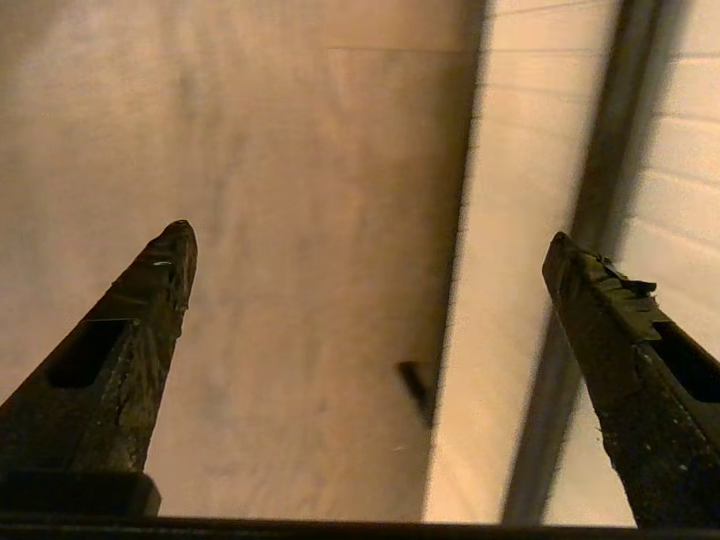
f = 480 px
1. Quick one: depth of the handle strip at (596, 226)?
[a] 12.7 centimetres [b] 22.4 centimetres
[b]
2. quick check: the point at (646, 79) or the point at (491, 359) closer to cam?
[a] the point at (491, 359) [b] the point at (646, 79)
[b]
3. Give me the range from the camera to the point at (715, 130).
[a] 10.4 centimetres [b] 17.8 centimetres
[b]
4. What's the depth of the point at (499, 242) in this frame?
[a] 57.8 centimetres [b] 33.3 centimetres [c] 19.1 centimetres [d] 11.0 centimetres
[b]
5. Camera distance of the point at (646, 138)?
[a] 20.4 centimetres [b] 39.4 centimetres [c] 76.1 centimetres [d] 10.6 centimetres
[a]
